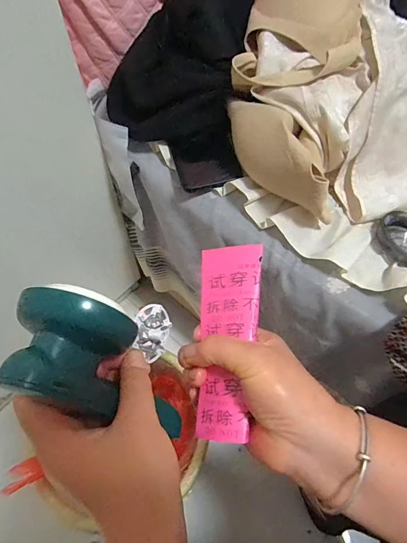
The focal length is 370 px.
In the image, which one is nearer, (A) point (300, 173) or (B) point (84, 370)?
(B) point (84, 370)

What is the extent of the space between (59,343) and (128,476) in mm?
89

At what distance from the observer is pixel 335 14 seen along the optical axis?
446 mm

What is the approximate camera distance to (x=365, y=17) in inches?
16.73

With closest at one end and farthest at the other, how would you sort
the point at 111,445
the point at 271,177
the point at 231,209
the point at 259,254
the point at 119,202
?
the point at 111,445 < the point at 259,254 < the point at 271,177 < the point at 231,209 < the point at 119,202

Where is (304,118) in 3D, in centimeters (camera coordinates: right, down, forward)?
(10.7, -16.2, 39.6)

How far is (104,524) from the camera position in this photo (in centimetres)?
21.7

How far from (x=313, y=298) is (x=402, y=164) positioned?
0.643ft

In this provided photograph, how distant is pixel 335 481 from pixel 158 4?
1.891ft

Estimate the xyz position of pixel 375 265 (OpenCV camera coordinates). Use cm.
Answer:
(19.3, -0.7, 41.1)

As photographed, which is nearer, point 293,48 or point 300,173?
point 300,173

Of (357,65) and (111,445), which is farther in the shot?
(357,65)

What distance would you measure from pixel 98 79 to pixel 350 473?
0.56 metres

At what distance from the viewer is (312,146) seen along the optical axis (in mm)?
403

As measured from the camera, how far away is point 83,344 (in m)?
0.23

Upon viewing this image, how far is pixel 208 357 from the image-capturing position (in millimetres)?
254

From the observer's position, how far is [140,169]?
0.51 metres

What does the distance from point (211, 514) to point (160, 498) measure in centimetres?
57.8

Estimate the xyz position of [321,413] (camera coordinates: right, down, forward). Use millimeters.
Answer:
(74, 89, 231)

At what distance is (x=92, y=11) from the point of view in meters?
0.47

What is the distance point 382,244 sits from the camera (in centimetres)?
41.3

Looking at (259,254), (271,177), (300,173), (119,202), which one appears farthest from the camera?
(119,202)

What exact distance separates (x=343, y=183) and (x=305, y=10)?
22.4 cm
